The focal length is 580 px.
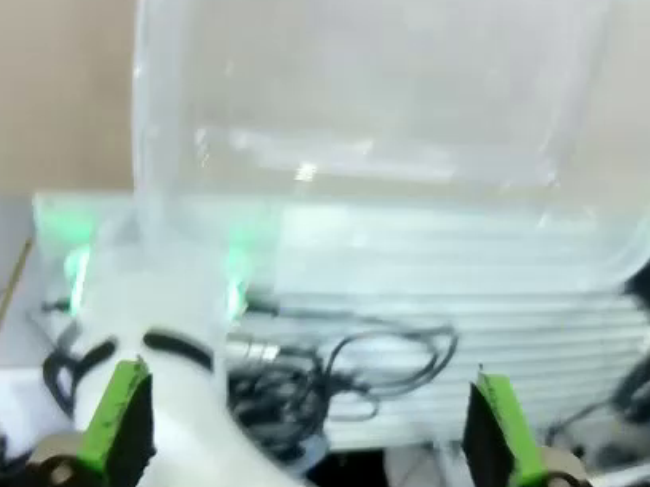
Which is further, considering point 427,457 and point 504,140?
point 427,457

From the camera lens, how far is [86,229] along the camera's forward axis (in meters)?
0.49

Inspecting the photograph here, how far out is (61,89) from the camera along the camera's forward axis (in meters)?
0.32

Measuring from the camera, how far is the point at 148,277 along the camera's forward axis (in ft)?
1.45

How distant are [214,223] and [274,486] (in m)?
0.18

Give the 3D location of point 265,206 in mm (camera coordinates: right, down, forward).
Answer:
(-41, -26, 393)

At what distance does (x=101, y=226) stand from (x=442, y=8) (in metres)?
0.34

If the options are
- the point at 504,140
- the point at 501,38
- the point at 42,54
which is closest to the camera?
the point at 42,54

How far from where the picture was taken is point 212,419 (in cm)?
35.4

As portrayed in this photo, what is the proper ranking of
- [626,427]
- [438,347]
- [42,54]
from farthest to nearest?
[626,427] → [438,347] → [42,54]

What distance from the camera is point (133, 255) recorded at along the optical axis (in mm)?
469

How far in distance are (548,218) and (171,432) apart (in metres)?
0.33

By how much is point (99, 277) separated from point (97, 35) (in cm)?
21.7

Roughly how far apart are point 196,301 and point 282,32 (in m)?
0.21

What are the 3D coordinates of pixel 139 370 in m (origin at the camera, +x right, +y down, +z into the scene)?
(-0.043, 0.030, 0.128)

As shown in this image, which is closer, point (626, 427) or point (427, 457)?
point (427, 457)

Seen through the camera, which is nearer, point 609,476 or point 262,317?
point 262,317

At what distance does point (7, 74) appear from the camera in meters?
0.31

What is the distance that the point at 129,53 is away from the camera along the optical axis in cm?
31.8

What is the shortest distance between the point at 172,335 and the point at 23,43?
0.720 ft

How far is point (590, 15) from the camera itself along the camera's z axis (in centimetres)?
35.7

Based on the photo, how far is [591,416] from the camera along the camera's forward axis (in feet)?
2.92

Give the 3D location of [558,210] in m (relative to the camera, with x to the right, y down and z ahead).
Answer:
(0.191, -0.026, 0.446)
